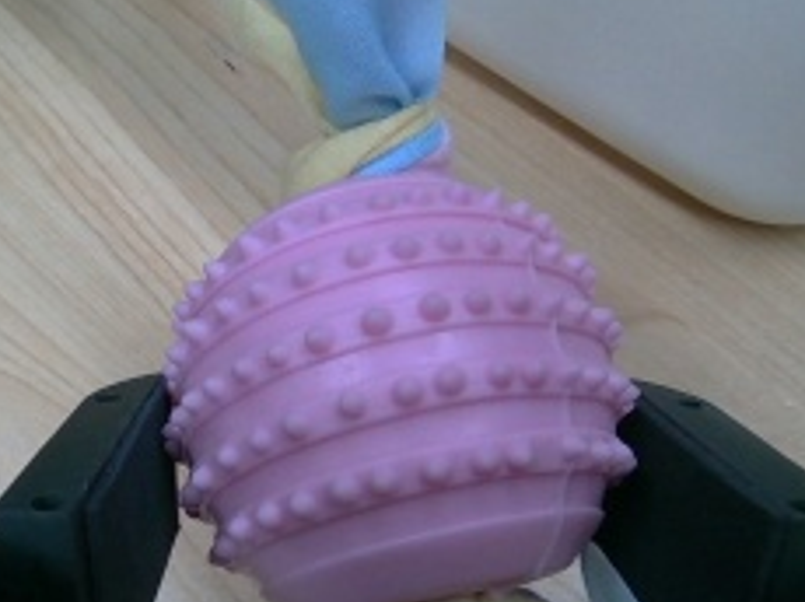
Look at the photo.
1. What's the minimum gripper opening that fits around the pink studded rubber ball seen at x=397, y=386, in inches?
Around 2.1 inches
